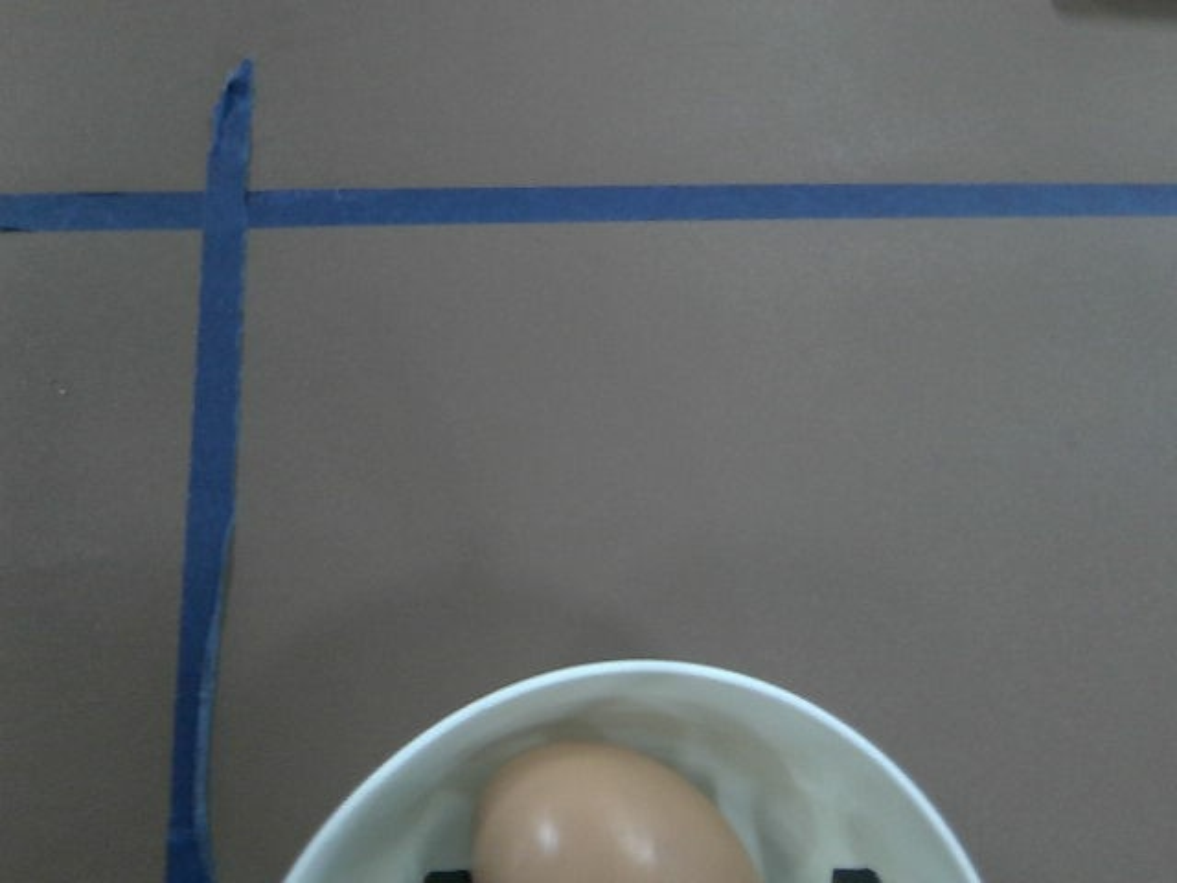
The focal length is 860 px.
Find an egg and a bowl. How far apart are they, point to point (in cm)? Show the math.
Egg: at (574, 810), depth ≈ 15.3 cm
Bowl: at (815, 801), depth ≈ 16.6 cm
Offset across the image ≈ 4.7 cm
Depth offset = 16.6 - 15.3 = 1.3 cm
Straight-line distance = √(offset across the image² + depth offset²) = √(4.7² + 1.3²) = 4.9 cm
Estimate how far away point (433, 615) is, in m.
0.185
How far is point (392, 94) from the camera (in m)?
0.218
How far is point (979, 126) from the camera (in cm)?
23.6
